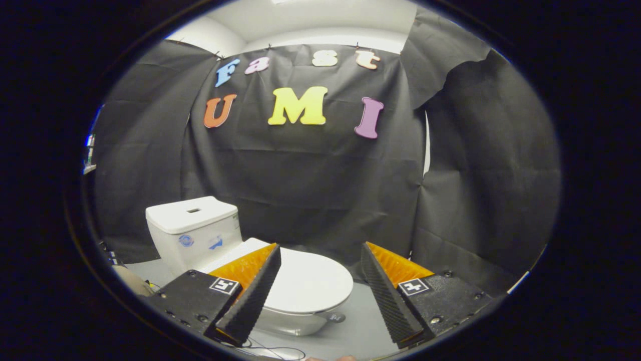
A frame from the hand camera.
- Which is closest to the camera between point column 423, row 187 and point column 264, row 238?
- Point column 423, row 187.
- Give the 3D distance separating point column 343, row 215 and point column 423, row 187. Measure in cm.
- 55.1 cm.
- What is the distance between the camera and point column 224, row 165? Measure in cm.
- 112.1 cm.
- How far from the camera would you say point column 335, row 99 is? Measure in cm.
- 96.6 cm.
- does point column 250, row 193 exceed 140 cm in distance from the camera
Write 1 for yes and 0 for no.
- 0
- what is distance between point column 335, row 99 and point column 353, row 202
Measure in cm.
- 80.6 cm.
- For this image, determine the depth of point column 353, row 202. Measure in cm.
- 102.3 cm.
